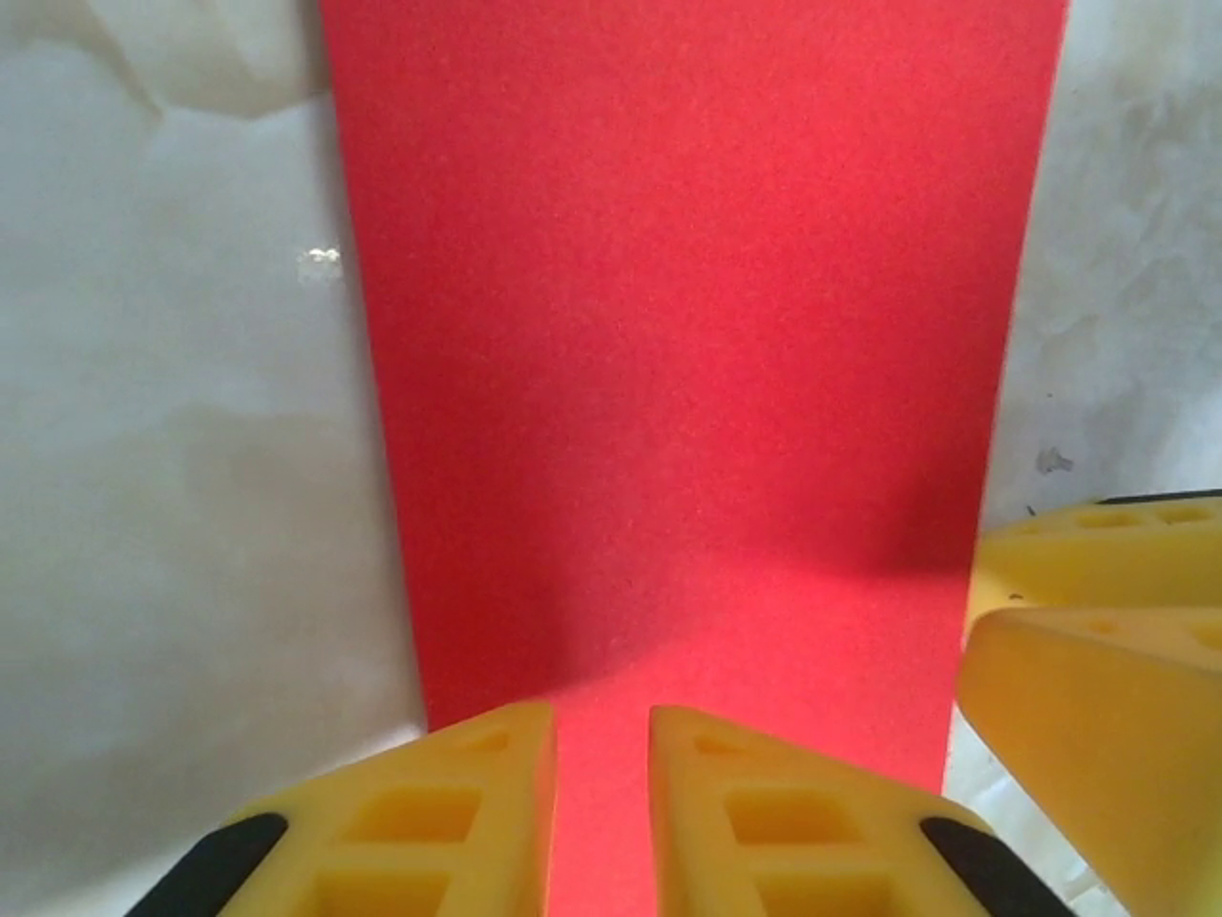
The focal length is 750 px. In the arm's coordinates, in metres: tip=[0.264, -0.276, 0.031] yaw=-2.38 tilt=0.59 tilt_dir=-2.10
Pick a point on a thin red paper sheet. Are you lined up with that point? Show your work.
Thin red paper sheet: at (690, 249)
Where the gripper would land: (542, 676)
Offset right in the image ≈ 0.023 m
Offset up in the image ≈ 0.059 m
Image right, in the arm's axes = (cos(yaw), sin(yaw)) = (cos(-2.38), sin(-2.38)) = (-0.724, -0.690)
Image up, in the arm's axes = (-sin(yaw), cos(yaw)) = (0.690, -0.724)
Move = offset right * image right + offset up * image up = 0.023 * (-0.724, -0.690) + 0.059 * (0.690, -0.724) = (0.024, -0.059) m
Goal = tip + move = (0.264, -0.276) + (0.024, -0.059) = (0.288, -0.335) m
Distance to move = sqrt(0.024^2 + (-0.059)^2) = 0.064 m
Lined up (within 0.02 m)? 0.064 >= 0.02, so no
